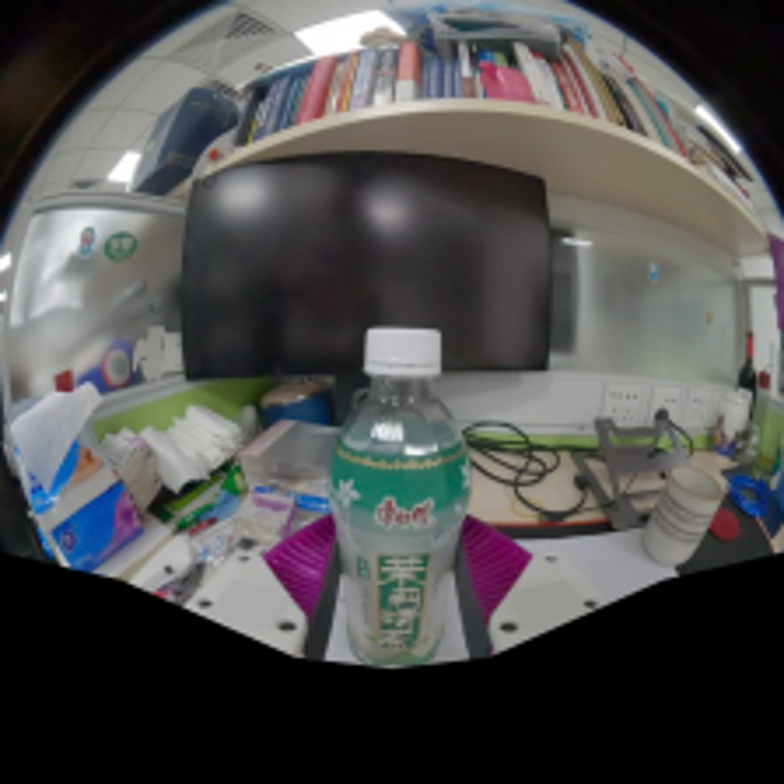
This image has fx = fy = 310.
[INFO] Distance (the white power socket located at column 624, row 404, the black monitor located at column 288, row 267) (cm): 59.1
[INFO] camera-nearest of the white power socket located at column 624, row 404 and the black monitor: black monitor
